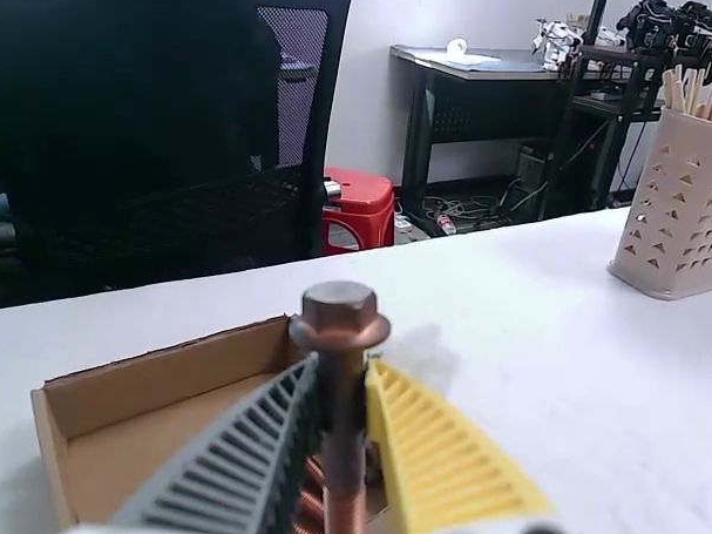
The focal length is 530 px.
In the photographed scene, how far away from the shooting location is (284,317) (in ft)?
1.144

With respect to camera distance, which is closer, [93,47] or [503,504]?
[503,504]

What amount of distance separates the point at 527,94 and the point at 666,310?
179.4 cm

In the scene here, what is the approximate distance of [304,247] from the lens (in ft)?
2.912

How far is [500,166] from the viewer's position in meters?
2.405

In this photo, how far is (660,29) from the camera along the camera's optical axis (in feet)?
4.970

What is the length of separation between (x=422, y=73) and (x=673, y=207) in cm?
167.4

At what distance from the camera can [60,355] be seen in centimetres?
38.2

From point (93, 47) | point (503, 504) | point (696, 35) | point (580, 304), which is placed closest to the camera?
point (503, 504)

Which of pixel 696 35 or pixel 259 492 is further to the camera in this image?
pixel 696 35

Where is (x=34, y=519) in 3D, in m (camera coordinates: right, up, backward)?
(-0.164, -0.129, -0.271)

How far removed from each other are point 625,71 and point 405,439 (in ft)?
6.590

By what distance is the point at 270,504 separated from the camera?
86mm

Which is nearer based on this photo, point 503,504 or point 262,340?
point 503,504

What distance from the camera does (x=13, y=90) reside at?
23.71 inches

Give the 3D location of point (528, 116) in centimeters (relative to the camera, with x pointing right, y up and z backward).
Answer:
(69.1, 60.1, -211.8)

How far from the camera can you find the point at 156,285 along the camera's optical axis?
0.461 meters

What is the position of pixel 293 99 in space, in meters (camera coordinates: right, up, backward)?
(-0.087, 0.234, -0.739)

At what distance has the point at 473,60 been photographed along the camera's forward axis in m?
1.900

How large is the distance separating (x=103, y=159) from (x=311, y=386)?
2.190 ft

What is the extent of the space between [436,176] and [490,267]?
185.2cm

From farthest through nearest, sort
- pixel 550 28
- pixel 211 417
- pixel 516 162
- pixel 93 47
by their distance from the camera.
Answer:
1. pixel 516 162
2. pixel 550 28
3. pixel 93 47
4. pixel 211 417

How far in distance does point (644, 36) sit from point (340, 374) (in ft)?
5.975
